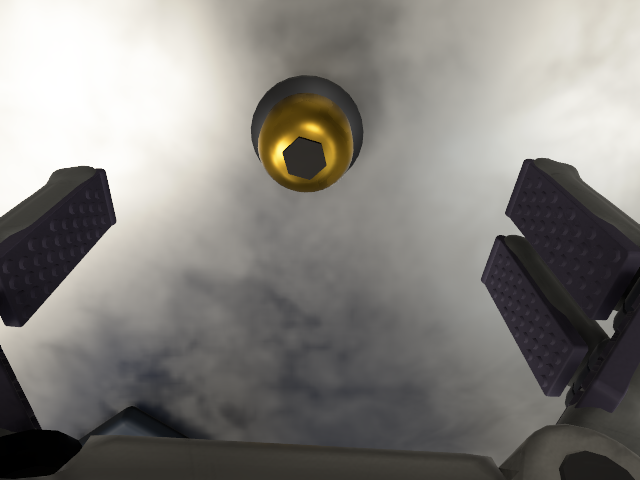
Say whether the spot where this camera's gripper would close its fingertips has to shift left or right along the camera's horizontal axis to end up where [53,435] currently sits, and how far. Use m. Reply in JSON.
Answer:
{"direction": "left", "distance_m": 0.029}

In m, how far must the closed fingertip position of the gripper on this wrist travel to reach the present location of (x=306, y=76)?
0.092

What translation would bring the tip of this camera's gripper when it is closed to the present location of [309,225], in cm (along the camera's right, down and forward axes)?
(-0.3, 0.1, 11.1)

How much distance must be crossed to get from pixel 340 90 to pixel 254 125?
0.147ft

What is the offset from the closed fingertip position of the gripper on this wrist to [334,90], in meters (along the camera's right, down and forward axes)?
(0.010, -0.060, 0.065)

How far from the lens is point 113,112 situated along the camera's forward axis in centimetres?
20.7

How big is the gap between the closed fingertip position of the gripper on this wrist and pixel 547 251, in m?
0.067

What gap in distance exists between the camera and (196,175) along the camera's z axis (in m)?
0.225

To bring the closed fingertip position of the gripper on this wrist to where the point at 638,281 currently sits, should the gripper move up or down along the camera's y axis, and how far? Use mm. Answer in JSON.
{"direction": "down", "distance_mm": 18}

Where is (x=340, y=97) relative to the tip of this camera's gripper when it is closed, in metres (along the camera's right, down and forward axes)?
(0.013, -0.057, 0.066)

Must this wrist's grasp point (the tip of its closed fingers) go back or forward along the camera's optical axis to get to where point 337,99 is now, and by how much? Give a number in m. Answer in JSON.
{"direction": "forward", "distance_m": 0.065}

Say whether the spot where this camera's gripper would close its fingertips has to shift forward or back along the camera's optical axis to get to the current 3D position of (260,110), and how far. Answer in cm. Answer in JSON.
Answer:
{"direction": "forward", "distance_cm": 7.0}

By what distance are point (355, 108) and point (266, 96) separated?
0.140 feet

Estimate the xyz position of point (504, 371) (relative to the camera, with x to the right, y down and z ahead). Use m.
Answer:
(0.136, 0.097, 0.307)

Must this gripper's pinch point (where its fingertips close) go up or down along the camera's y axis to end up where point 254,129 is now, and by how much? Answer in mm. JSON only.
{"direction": "up", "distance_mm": 45}

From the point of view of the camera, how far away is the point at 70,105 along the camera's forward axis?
205 mm

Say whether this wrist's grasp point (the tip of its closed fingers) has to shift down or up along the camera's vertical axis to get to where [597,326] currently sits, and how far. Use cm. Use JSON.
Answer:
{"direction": "down", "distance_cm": 3.0}

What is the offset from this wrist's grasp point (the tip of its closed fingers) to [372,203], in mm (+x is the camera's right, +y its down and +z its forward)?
(33, -11, 103)

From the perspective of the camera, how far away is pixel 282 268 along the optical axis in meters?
0.258
